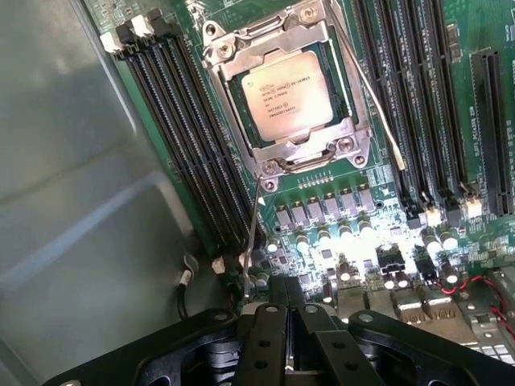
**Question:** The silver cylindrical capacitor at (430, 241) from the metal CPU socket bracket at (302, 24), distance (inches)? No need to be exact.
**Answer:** Roughly 6 inches.

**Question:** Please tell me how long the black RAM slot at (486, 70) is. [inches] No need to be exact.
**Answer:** It's about 3 inches long.

